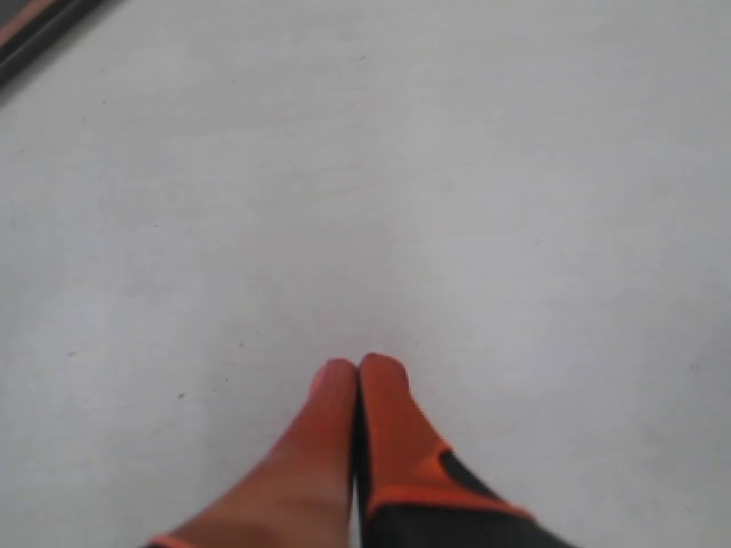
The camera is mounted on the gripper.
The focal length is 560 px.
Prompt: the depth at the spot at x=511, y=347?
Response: 21.0 cm

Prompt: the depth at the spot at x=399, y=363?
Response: 21.4 cm

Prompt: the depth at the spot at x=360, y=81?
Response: 23.3 cm

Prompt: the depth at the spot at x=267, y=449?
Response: 21.8 cm

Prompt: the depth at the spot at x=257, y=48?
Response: 24.1 cm

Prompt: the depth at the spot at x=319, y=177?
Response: 23.0 cm

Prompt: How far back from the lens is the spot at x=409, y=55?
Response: 23.1 cm

